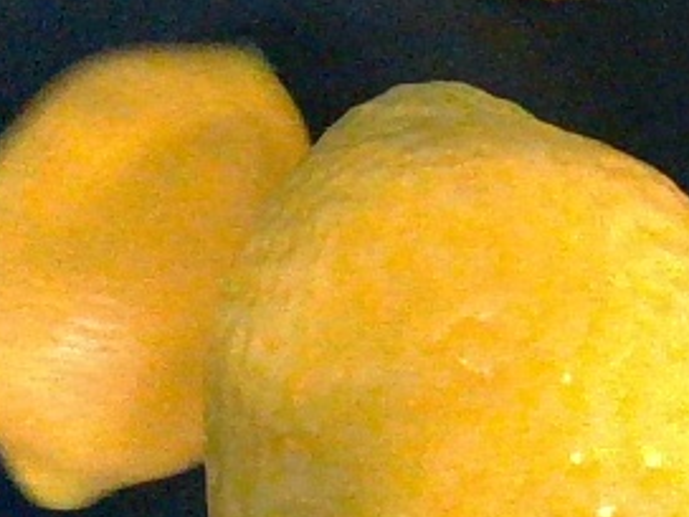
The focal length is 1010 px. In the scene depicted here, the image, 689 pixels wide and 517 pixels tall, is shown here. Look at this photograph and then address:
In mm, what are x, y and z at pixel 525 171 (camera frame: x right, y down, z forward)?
(15, -7, 81)

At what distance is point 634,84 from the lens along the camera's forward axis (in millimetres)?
206

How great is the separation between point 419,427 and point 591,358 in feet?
0.044

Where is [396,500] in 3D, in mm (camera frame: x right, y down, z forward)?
(4, 17, 71)

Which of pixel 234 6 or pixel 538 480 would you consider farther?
pixel 234 6

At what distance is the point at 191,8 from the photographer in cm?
24.3

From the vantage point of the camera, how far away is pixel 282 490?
0.077 metres

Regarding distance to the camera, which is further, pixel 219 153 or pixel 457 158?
pixel 219 153

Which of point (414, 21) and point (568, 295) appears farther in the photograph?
point (414, 21)

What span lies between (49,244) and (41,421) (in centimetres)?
2.8

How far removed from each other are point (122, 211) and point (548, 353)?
0.347 ft

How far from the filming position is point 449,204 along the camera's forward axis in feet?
0.261

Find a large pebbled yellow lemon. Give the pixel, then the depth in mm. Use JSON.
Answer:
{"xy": [518, 492], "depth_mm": 69}

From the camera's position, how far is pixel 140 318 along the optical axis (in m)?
0.158

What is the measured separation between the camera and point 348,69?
225 millimetres

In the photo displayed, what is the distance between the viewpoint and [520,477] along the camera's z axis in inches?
2.74

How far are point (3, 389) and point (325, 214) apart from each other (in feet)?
0.313

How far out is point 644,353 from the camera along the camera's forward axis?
73mm
